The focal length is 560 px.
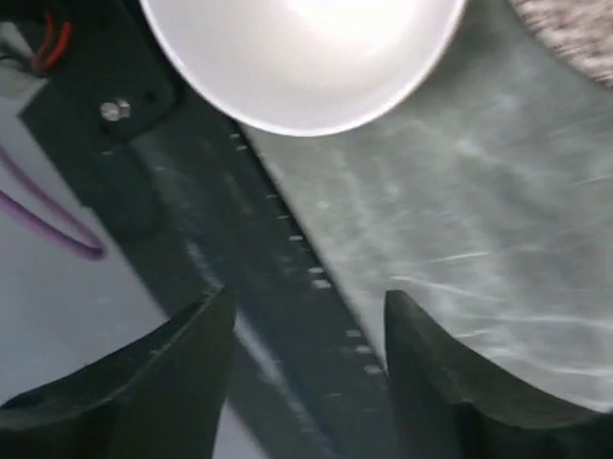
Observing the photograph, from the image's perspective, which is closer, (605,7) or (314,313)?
(605,7)

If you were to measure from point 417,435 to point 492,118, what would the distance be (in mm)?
164

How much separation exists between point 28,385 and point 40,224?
0.261 m

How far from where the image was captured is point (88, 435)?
2.41 inches

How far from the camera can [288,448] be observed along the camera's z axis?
360 millimetres

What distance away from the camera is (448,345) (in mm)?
101

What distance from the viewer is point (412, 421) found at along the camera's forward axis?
0.096m

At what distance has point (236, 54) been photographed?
0.210 metres

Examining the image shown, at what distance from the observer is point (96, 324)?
38.8cm

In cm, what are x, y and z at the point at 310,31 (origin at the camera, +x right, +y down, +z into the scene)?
(0.2, -8.0, 22.5)

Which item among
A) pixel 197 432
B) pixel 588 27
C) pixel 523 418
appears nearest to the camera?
pixel 523 418

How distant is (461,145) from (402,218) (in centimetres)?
4.6

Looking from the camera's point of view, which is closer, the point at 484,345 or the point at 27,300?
the point at 484,345

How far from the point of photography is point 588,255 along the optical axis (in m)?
0.228

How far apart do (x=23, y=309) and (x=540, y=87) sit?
38.5 cm

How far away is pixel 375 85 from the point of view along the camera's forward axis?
192 millimetres

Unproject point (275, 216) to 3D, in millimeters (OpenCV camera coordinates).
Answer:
(-16, -7, 287)

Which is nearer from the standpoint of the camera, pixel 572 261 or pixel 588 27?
pixel 588 27

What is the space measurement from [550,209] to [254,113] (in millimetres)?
128

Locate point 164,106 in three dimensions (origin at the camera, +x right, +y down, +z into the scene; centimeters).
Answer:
(-7.1, -6.1, 27.9)

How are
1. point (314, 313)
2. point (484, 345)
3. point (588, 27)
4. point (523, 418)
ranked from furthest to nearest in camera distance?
point (314, 313)
point (484, 345)
point (588, 27)
point (523, 418)

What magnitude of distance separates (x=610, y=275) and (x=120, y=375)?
0.210 metres

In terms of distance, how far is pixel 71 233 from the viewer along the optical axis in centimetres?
35.6
